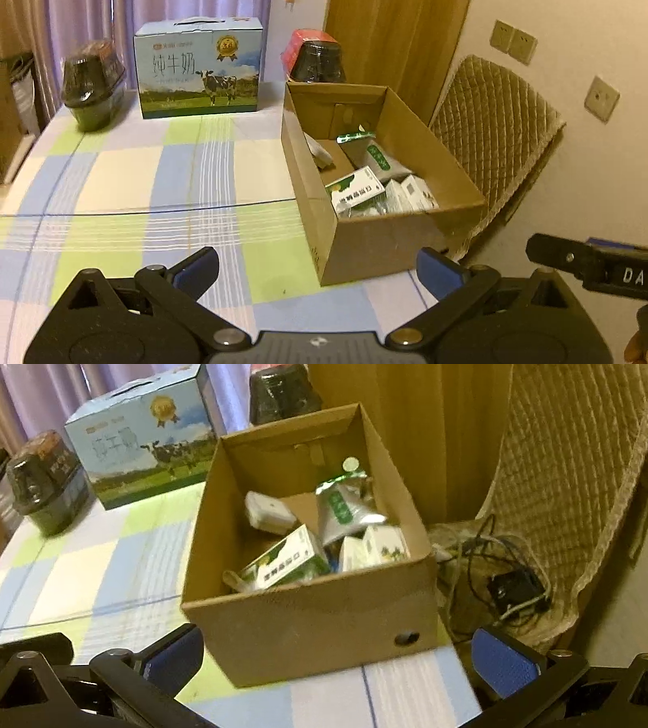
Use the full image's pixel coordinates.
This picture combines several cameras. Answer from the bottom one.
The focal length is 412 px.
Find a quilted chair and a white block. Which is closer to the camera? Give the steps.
Quilted chair: at (575, 456), depth ≈ 66.9 cm
White block: at (266, 511), depth ≈ 54.7 cm
Depths: 54.7 < 66.9
Closer to the camera: white block
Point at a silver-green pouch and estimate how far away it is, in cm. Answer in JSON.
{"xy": [342, 507], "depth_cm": 49.9}
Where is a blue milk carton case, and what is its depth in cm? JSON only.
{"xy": [147, 436], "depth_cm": 66.3}
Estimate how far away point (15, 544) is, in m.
0.70
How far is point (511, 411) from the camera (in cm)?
84.9
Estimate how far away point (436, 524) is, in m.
1.15
